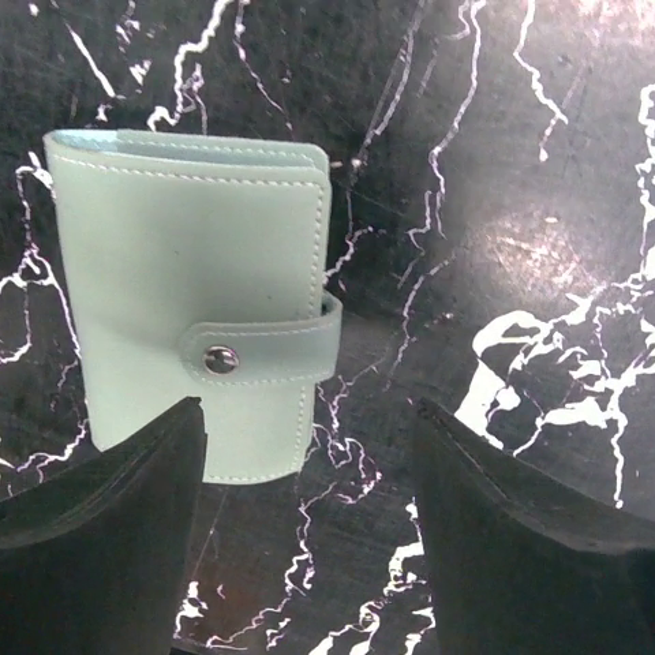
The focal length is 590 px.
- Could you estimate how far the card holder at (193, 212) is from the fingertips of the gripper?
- Estimated at 57 millimetres.
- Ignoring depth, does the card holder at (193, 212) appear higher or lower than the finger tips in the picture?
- In the picture, the card holder at (193, 212) appears higher than the finger tips.
